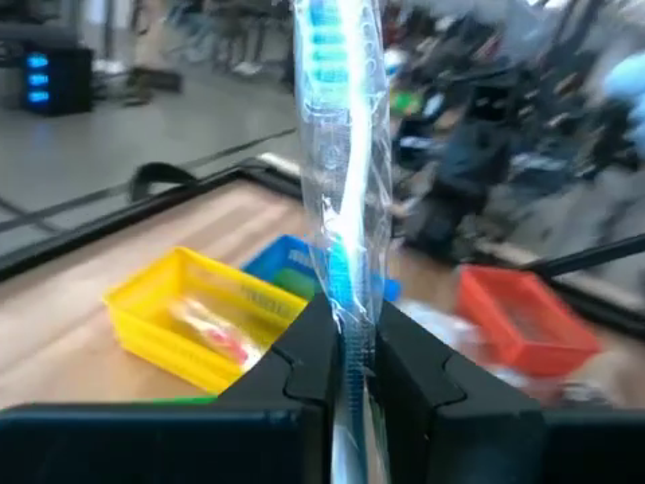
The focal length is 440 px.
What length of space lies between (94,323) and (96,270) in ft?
0.288

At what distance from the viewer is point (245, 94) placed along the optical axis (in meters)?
4.624

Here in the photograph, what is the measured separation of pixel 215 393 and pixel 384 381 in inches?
12.43

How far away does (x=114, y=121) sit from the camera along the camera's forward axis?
10.417 feet

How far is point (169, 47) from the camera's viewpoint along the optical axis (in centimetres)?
444.1

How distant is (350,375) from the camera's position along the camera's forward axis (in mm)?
89

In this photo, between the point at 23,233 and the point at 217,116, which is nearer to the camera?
the point at 23,233

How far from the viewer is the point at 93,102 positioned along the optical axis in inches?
128.49

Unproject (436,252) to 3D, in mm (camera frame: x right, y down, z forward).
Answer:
(187, 17, 728)

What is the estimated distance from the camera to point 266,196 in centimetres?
77.4

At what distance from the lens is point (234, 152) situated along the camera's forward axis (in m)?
3.269

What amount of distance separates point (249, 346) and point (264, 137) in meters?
3.552

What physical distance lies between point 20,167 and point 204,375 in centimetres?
241.3

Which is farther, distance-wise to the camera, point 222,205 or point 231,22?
point 231,22

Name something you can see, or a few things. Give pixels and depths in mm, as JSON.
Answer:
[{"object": "wrapped toothbrush", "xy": [341, 202], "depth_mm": 95}]

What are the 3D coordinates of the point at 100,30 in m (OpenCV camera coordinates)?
(-1.950, -1.854, 3.729)

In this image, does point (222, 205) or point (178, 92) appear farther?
point (178, 92)

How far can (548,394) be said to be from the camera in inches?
19.57
